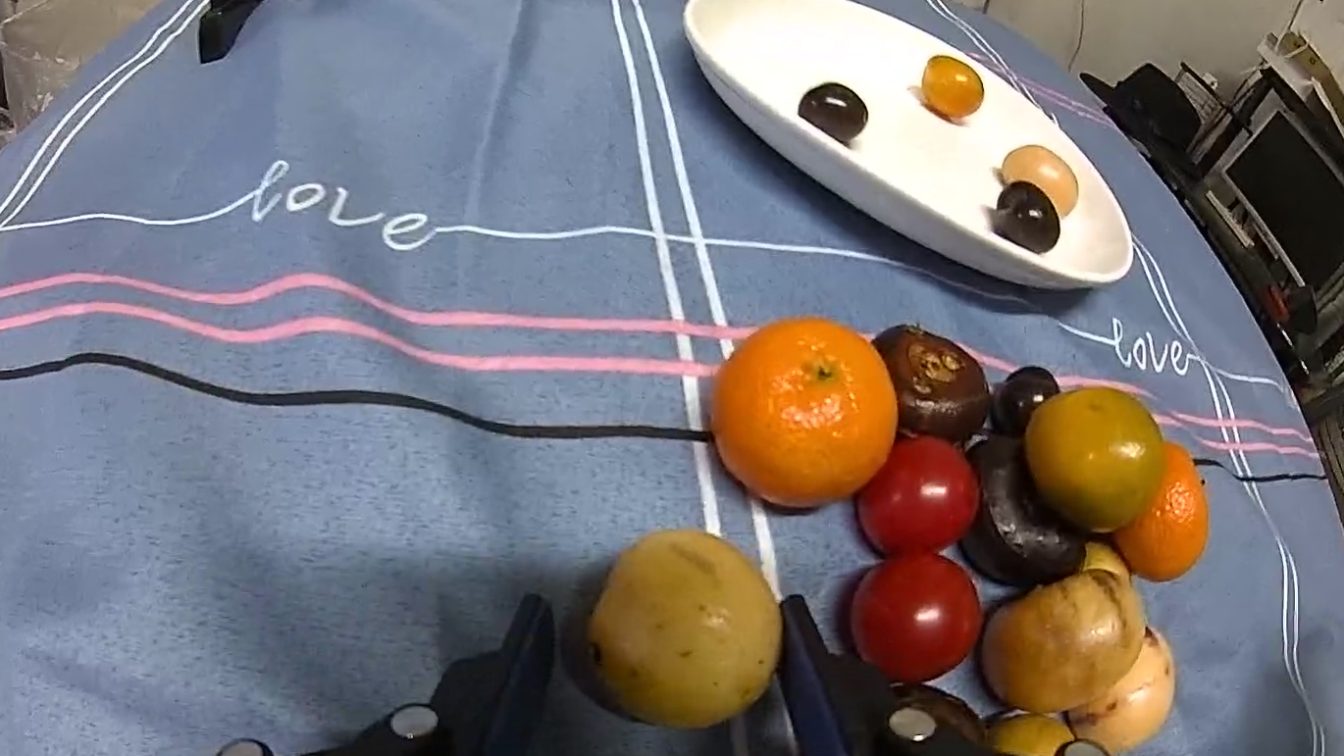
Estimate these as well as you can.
**Would the yellow-brown round fruit at column 684, row 628 make it through a 6 cm-wide passage? Write 1 for yes and 0 for no.**
1

**Give me the depth of the yellow-brown round fruit at column 684, row 628.**
about 10.1 cm

**Based on this photo, what's the distance between the white plate at column 760, row 20 and the green-orange fruit at column 1094, row 456?**
about 28.9 cm

